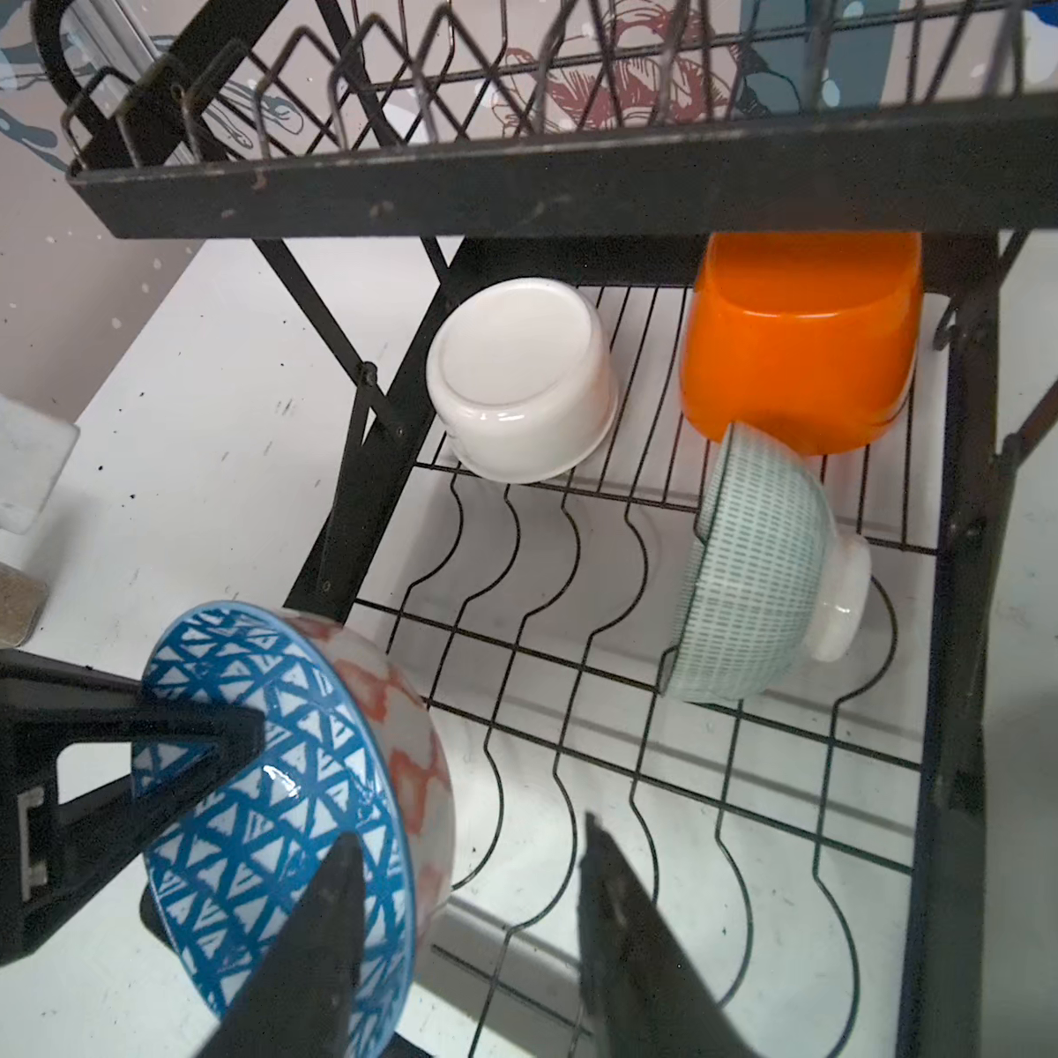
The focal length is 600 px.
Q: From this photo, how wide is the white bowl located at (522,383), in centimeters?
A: 9.5 centimeters
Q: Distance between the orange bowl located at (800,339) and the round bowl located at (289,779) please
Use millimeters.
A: 264 millimeters
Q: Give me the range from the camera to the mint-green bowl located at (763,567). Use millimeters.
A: 201 millimeters
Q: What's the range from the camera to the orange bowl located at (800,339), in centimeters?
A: 25.5 centimeters
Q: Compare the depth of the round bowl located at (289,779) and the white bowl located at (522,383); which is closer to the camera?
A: The round bowl
